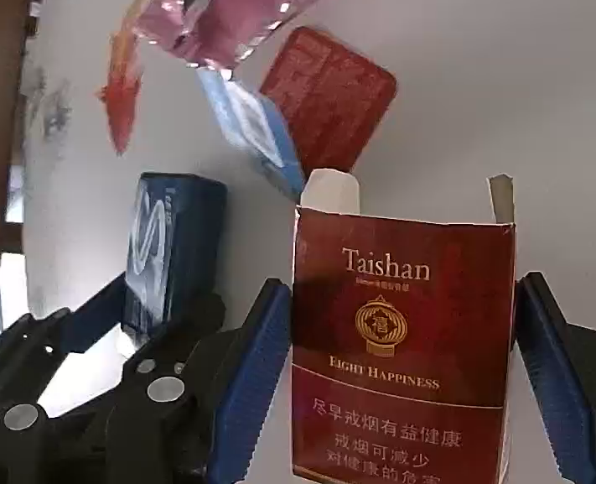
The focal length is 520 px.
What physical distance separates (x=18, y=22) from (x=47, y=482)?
1.987 ft

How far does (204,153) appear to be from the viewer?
237 mm

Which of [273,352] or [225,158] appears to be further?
[225,158]

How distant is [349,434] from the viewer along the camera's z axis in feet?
0.38

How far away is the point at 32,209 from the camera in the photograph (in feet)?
1.19

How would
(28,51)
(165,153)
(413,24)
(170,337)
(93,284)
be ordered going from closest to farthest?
(413,24), (170,337), (165,153), (93,284), (28,51)

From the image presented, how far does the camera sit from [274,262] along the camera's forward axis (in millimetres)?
208

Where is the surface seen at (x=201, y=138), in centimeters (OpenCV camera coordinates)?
(-4.7, -4.7, 23.8)

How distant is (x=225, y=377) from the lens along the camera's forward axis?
3.43 inches

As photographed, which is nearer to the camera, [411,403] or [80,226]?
[411,403]

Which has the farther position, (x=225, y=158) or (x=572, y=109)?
(x=225, y=158)

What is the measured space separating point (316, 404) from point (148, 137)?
0.19m

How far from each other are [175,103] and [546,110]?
18.2cm

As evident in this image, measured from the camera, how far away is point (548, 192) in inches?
5.64

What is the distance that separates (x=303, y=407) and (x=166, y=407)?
0.165 feet

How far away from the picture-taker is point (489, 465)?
0.319ft

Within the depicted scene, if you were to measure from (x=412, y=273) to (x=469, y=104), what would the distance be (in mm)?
82

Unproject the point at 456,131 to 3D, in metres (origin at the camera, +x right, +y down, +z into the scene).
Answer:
(0.052, -0.037, 0.162)

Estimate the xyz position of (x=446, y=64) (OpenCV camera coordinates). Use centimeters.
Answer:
(5.0, -6.1, 16.5)

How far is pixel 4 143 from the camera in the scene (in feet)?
1.69

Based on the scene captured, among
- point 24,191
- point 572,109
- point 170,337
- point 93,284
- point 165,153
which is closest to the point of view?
point 572,109

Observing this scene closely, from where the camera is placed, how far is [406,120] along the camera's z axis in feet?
0.57

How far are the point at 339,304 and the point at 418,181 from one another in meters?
0.07
